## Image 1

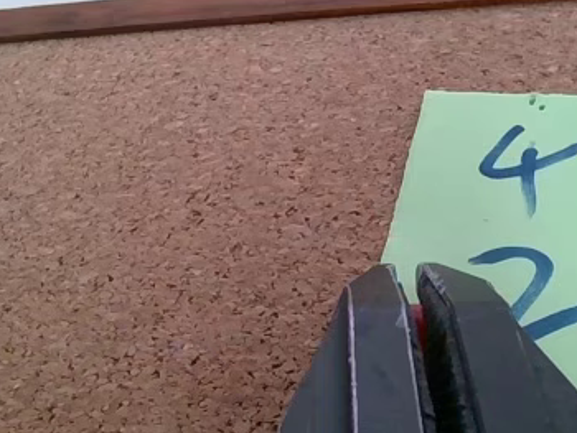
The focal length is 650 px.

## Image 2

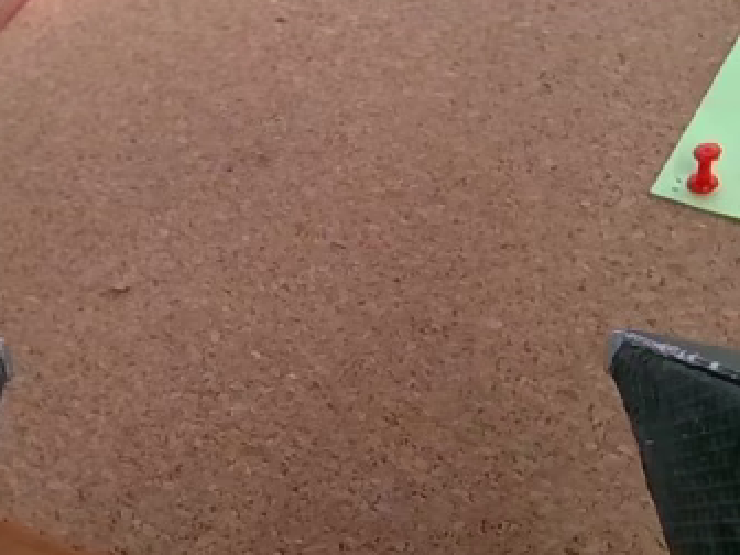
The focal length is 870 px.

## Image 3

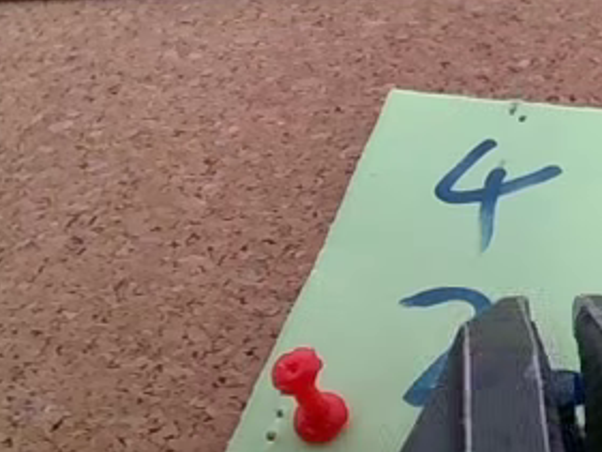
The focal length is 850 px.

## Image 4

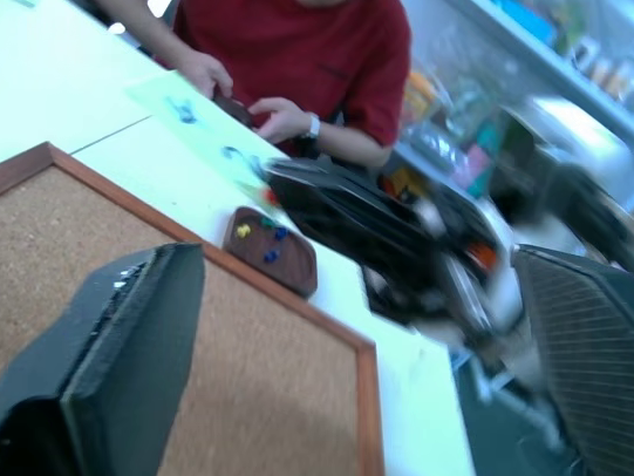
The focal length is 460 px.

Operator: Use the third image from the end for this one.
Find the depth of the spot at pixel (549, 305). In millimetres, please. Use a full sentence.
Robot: The spot at pixel (549, 305) is at a depth of 221 mm.
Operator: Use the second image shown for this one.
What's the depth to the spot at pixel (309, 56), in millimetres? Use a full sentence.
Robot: By my estimate, the spot at pixel (309, 56) is 298 mm from the camera.
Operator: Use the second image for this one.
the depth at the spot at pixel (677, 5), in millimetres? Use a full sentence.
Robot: The spot at pixel (677, 5) sits 296 mm from the camera.
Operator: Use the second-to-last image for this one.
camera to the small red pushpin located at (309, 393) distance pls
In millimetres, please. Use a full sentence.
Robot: Relative to the camera, the small red pushpin located at (309, 393) sits at a depth of 108 mm.
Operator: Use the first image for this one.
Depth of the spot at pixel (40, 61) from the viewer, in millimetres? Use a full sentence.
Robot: The spot at pixel (40, 61) is at a depth of 198 mm.
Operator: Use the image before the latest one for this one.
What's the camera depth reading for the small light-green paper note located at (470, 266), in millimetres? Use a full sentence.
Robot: The distance between the lens and the small light-green paper note located at (470, 266) is 131 mm.
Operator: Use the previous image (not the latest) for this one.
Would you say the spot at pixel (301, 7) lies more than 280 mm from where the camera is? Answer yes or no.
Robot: No
